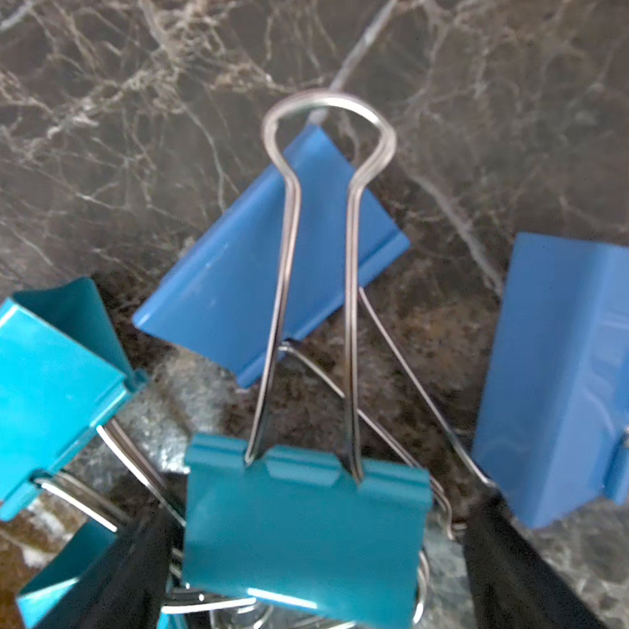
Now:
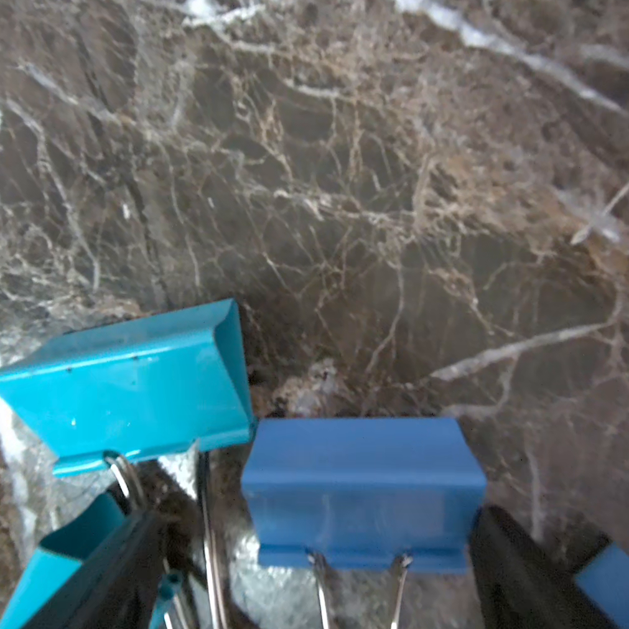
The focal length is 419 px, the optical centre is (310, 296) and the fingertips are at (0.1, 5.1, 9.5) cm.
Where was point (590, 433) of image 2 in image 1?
[462, 108]
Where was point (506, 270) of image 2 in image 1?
[275, 24]
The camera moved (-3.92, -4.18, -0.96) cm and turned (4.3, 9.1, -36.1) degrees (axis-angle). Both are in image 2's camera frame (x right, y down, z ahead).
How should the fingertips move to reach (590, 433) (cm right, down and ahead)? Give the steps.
Match in image 1: (462, 108)
Lens distortion: small, but non-square pixels can throw off triangulation
Depth: about 10.7 cm
Right of the camera: about 7.2 cm
Down from the camera: about 3.3 cm
Offset = (right, down, depth) - fingertips = (7.2, 3.3, 10.7) - (0.1, 5.1, 9.5) = (7.1, -1.8, 1.2) cm
Would the fingertips close on that exact spot? no
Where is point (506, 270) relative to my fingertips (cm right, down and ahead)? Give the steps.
Match in image 1: (275, 24)
Lens distortion: small
With the camera's turn undone = (275, 24) rotated by (-4.3, -9.1, 36.1) degrees = (366, 76)
Disparity in y = 76 - 270 = -194 px
Pixels from centre = 76 - 296 = -220 px
Depth = (focal length * move down - pixels from centre * move ahead) / disparity = (419 * (-4.18) - (-220) * (-0.96)) / (-194) = (-1751.42 - 211.2) / (-194) = -1962.62 / (-194) = 10.1 cm
Right of the camera = (x - centre x) * depth / focal length = (506 - 310) * 10.1 / 419 = 4.7 cm
Down from the camera = (y - centre y) * depth / focal length = (270 - 296) * 10.1 / 419 = -0.6 cm
Offset = (right, down, depth) - fingertips = (4.7, -0.6, 10.1) - (0.1, 5.1, 9.5) = (4.6, -5.7, 0.6) cm
Would the fingertips close on that exact spot? no
